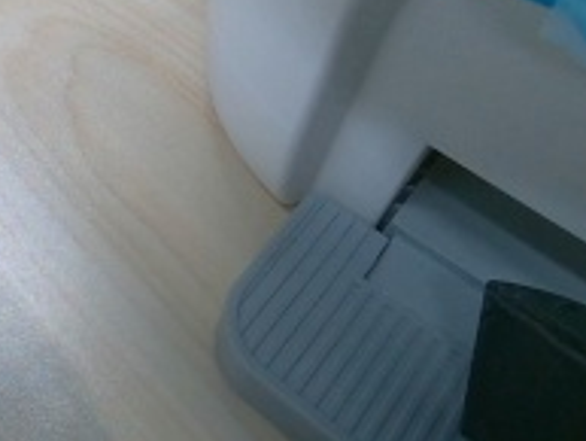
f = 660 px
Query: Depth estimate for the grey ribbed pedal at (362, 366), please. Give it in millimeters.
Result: 112 millimeters
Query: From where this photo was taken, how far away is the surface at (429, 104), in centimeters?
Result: 10.7 centimeters
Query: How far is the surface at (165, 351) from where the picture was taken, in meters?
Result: 0.113 meters
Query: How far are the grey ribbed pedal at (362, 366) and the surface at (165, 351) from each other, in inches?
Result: 1.3 inches
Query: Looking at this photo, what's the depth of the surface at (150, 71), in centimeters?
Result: 15.0 centimeters
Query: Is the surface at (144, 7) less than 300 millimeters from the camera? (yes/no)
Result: yes
